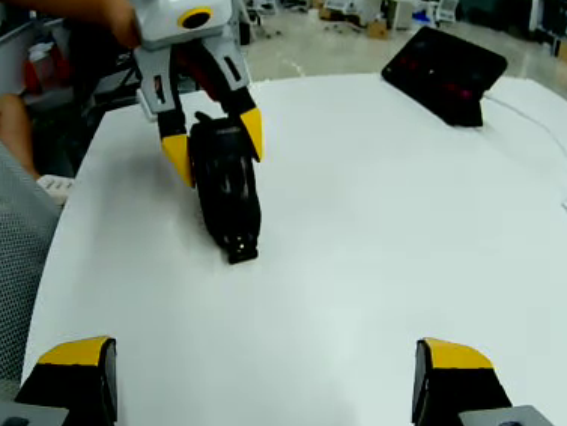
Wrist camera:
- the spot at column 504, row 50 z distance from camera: 320 cm
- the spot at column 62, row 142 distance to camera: 110 cm
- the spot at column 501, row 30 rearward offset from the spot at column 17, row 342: 379 cm
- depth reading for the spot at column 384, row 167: 34 cm
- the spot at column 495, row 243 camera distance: 25 cm
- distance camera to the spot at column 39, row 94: 82 cm
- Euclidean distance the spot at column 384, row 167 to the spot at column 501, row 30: 612 cm
